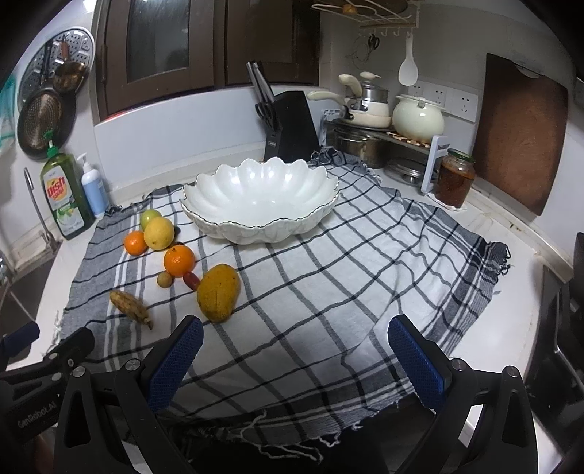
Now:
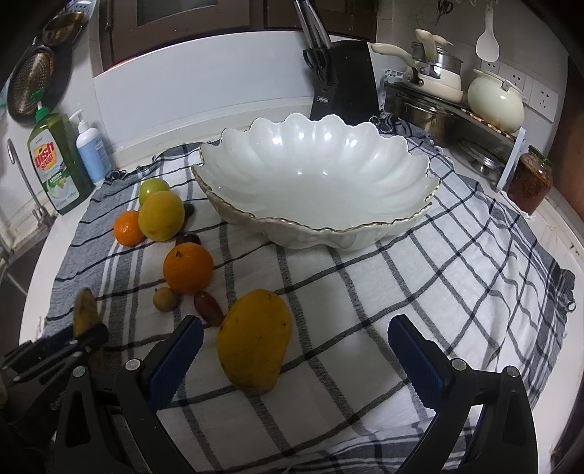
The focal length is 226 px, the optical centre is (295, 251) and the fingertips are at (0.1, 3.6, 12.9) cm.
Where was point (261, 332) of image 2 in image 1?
[221, 281]
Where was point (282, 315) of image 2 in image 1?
[233, 274]
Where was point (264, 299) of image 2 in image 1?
[223, 266]
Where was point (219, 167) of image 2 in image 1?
[196, 201]
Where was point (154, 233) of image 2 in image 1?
[155, 243]
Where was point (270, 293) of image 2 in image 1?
[227, 265]
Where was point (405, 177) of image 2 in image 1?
[322, 195]
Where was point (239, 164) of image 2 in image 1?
[209, 198]
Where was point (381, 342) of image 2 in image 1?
[298, 293]
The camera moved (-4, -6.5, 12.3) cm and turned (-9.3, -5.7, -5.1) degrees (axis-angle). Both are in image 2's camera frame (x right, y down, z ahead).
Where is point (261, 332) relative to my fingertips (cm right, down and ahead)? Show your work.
Same point in image 1: (221, 281)
Lens distortion: small
With the camera's turn undone = (221, 281) rotated by (9.3, 5.7, 5.1) degrees = (245, 238)
Shift in y = 238 - 332 = -94 px
Pixels from centre = 238 - 251 = -13 px
Depth = (focal length · move down - pixels from centre · move ahead) / shift = (226 · (-6.5) - (-13) · 12.3) / (-94) = (-1469 - (-159.9)) / (-94) = -1309.1 / (-94) = 13.9 cm
Right of the camera ≈ -2.2 cm
Down from the camera ≈ 5.3 cm
Offset = (right, down, depth) - fingertips = (-2.2, 5.3, 13.9) - (0.1, 3.6, 12.9) = (-2.3, 1.7, 1.0) cm
If I closed now, would that point be between the fingertips? no
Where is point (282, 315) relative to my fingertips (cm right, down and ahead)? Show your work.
Same point in image 1: (233, 274)
Lens distortion: small
With the camera's turn undone = (233, 274) rotated by (9.3, 5.7, 5.1) degrees = (257, 233)
Shift in y = 233 - 315 = -82 px
Pixels from centre = 233 - 251 = -18 px
Depth = (focal length · move down - pixels from centre · move ahead) / shift = (226 · (-6.5) - (-18) · 12.3) / (-82) = (-1469 - (-221.4)) / (-82) = -1247.6 / (-82) = 15.2 cm
Right of the camera ≈ -0.9 cm
Down from the camera ≈ 4.5 cm
Offset = (right, down, depth) - fingertips = (-0.9, 4.5, 15.2) - (0.1, 3.6, 12.9) = (-1.0, 0.9, 2.3) cm
If I closed now, would that point be between the fingertips? no
